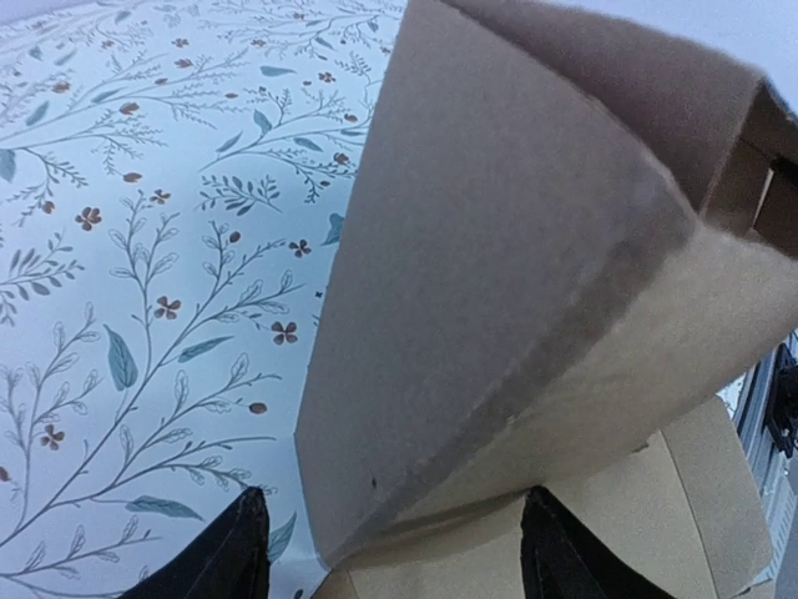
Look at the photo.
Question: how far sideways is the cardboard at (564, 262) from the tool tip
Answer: right by 16 mm

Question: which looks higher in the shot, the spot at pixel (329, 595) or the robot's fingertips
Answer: the robot's fingertips

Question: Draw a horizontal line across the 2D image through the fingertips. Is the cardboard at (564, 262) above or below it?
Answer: above

